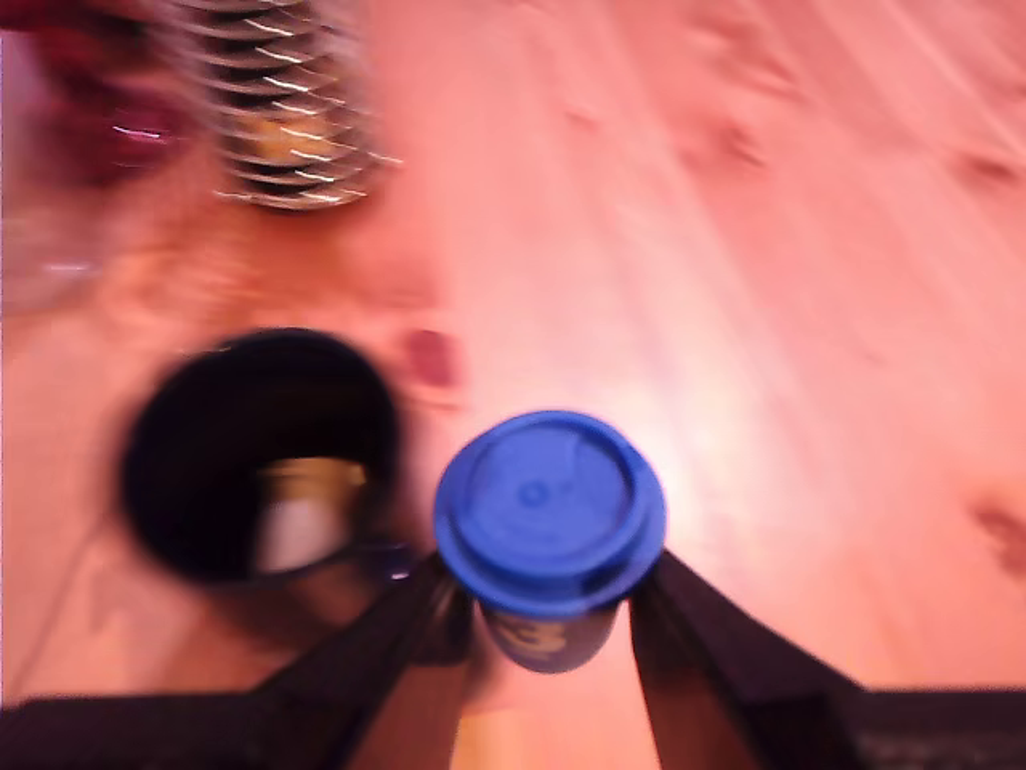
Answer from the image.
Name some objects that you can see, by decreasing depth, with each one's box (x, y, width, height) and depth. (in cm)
dark red object: [0, 0, 189, 181], 39.9 cm
silver wire spiral holder: [159, 0, 224, 210], 33.5 cm
black cup: [120, 329, 284, 255], 23.1 cm

